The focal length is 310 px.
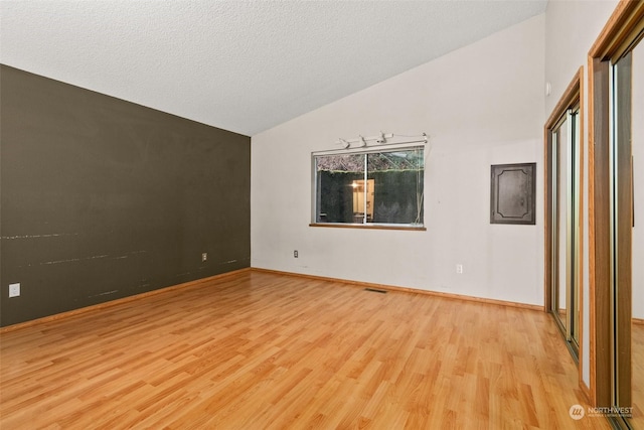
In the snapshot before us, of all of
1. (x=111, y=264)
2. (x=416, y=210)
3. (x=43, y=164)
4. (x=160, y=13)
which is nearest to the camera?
(x=160, y=13)

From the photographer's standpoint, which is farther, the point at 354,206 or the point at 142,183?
the point at 354,206

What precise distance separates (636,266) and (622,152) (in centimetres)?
57

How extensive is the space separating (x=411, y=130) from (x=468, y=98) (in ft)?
2.58

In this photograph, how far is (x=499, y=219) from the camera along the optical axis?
12.3ft

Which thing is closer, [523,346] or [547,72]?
[523,346]

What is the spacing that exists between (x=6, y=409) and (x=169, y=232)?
276 centimetres

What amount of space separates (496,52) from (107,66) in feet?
14.2

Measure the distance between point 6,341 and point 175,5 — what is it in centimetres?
317

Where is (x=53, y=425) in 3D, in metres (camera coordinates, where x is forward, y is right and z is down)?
(1.62, -1.40, 1.10)

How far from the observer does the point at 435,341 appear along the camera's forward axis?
2.69 meters

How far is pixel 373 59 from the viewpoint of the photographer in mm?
3857

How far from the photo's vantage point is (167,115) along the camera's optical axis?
430 cm

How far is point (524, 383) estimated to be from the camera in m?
2.03

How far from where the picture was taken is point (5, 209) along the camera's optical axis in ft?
9.49

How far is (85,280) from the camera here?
3.46 m

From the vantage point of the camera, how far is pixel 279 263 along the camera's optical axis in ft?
18.0

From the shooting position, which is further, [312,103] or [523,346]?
[312,103]

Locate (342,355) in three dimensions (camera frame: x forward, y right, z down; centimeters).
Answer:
(242, 16, 110)

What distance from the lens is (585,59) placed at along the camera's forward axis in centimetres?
191

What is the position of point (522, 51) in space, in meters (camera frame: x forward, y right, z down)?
(3.61, 2.33, -1.90)

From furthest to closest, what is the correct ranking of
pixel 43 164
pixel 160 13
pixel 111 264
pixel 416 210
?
pixel 416 210
pixel 111 264
pixel 43 164
pixel 160 13

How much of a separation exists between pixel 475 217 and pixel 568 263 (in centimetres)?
131
